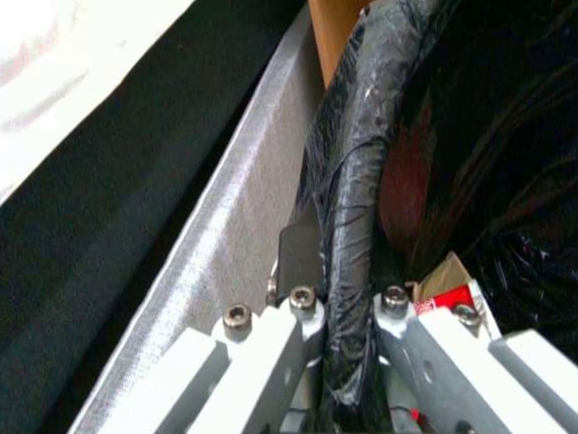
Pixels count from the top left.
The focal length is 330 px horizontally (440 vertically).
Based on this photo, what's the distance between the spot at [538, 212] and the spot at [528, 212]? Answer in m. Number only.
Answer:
0.005
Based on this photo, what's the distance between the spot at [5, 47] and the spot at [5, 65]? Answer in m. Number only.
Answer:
0.008
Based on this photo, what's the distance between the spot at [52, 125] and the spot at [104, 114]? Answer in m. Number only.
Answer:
0.077
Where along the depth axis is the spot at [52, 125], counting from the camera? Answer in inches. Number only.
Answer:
9.3
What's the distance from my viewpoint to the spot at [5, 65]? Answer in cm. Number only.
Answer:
20.4
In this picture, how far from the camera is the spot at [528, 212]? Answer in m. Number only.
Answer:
0.219
